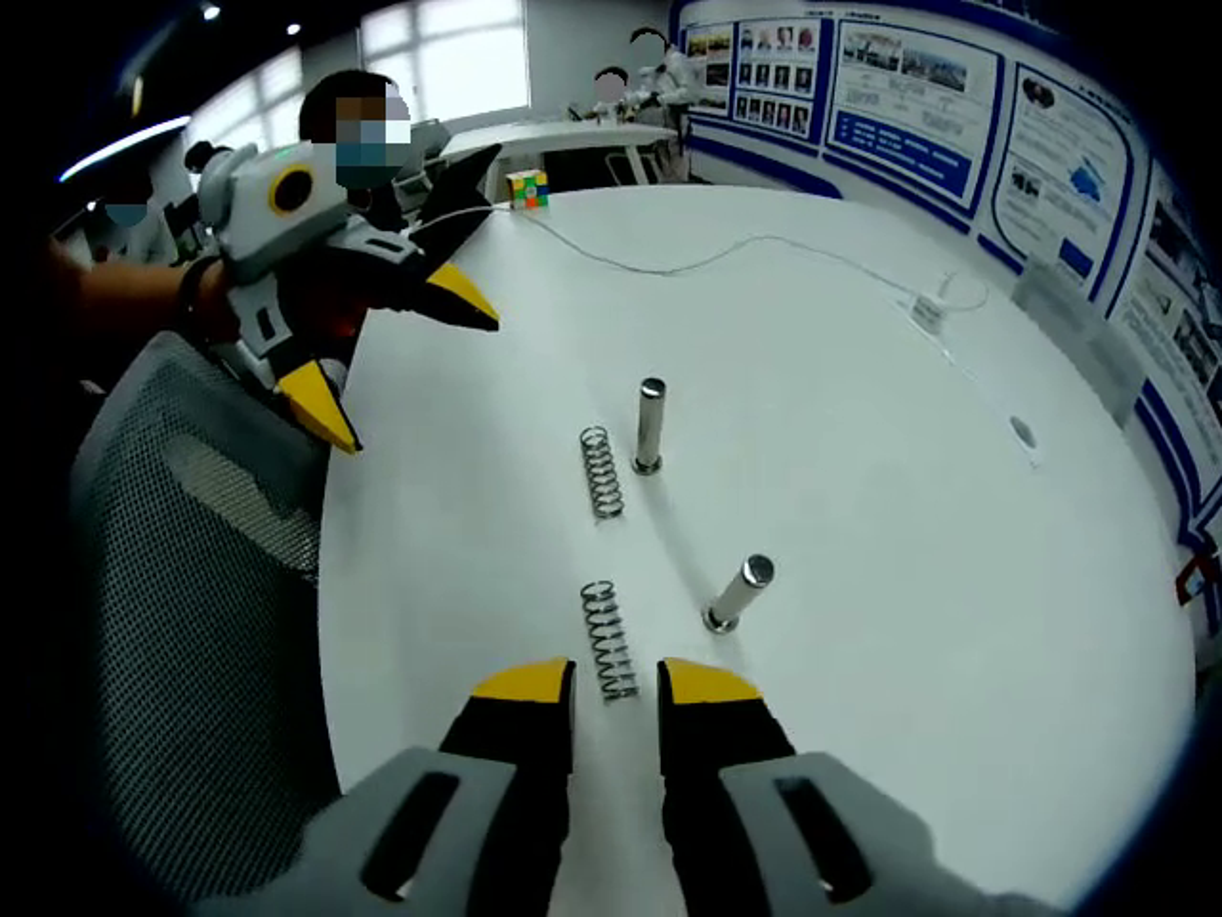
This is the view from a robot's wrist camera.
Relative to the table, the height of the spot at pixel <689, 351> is 0.0 cm.
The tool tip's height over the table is 4.1 cm.
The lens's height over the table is 17.9 cm.
